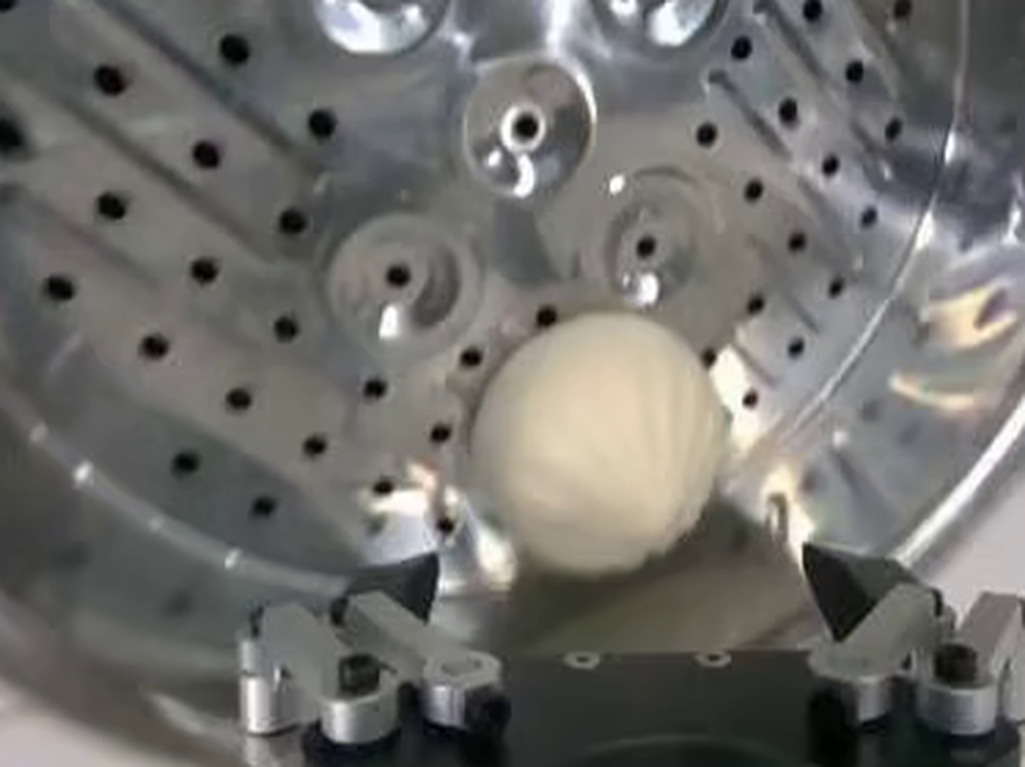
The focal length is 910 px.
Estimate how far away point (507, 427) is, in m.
0.23
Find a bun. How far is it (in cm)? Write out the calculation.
Location: (597, 441)
Endpoints: (511, 357), (686, 532)
Size in the image = √((686 - 511)² + (532 - 357)²) = 247 px
Real size ≈ 6.5 cm
Depth = focal length · real size / size in the image = 910 · 6.5 / 247 = 23.9 cm
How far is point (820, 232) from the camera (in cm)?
28.3
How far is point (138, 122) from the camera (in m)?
0.20
